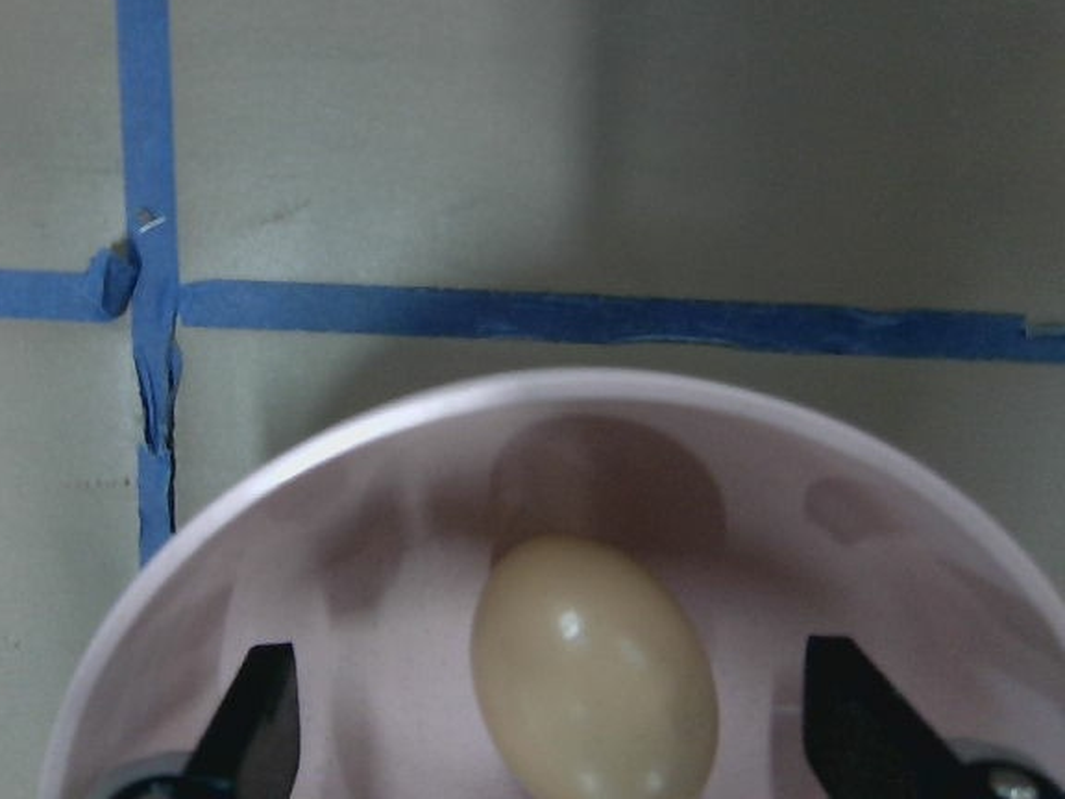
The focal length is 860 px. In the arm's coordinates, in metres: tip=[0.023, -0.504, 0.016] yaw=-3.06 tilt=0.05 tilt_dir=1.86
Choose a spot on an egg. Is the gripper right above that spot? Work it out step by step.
Egg: at (594, 670)
Going straight down, the gripper lands at: (544, 666)
Gap right in the image ≈ 0.007 m
Gap up in the image ≈ 0.005 m
Image right, in the arm's axes = (cos(yaw), sin(yaw)) = (cos(-3.06), sin(-3.06)) = (-0.997, -0.082)
Image up, in the arm's axes = (-sin(yaw), cos(yaw)) = (0.082, -0.997)
Move = gap right × image right + gap up × image up = 0.007 × (-0.997, -0.082) + 0.005 × (0.082, -0.997) = (-0.007, -0.006) m
New position = tip + move = (0.023, -0.504) + (-0.007, -0.006) = (0.016, -0.510) m
Length of the move = √((-0.007)² + (-0.006)²) = 0.009 m
Lined up (within 0.02 m)? 0.009 < 0.02, so yes
